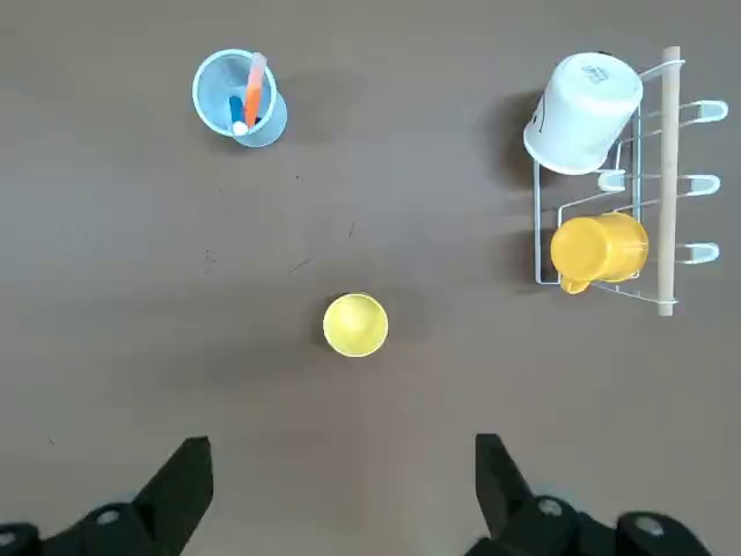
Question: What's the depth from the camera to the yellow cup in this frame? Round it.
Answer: 59 cm

